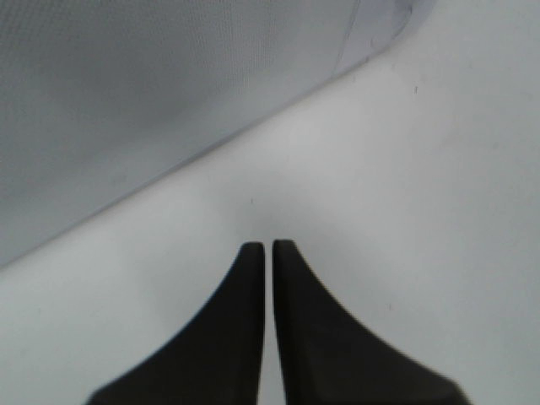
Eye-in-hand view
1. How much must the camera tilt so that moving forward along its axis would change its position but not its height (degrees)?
75
